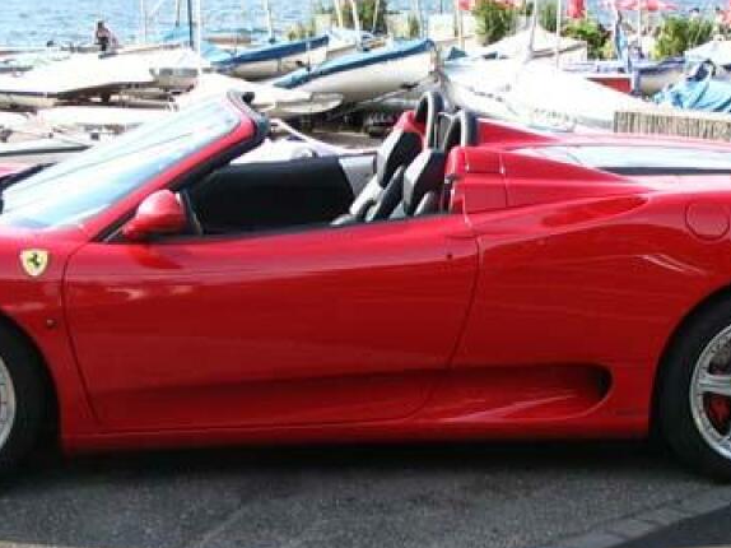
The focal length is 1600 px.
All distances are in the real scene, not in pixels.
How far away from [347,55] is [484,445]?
18.2 m

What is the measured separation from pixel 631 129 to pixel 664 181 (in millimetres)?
8758

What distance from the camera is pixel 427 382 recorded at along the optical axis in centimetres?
525

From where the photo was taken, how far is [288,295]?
508 centimetres

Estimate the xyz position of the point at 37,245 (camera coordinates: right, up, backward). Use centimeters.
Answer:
(-104, 9, -509)

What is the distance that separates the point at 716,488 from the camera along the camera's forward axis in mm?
5335

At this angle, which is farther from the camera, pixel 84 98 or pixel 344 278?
pixel 84 98

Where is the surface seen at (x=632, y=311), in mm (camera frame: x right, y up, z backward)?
(880, -124, -5261)

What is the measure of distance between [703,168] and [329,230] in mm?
1488

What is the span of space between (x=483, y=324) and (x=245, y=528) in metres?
1.01

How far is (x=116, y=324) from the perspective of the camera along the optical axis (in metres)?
5.03

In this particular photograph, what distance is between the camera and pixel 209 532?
15.9ft

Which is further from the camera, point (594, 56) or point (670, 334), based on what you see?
point (594, 56)

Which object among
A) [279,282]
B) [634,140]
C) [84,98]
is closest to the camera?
[279,282]

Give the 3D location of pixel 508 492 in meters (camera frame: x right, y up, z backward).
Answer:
(0.47, -0.72, -5.25)

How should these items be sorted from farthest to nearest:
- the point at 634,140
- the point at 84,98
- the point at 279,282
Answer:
1. the point at 84,98
2. the point at 634,140
3. the point at 279,282

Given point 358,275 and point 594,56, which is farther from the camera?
point 594,56

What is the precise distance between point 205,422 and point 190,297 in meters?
0.42

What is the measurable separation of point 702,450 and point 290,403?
1386 mm

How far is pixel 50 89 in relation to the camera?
2600 centimetres

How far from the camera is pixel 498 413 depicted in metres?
5.28

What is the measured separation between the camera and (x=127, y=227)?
5124 mm

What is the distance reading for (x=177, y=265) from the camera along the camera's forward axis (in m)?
5.08
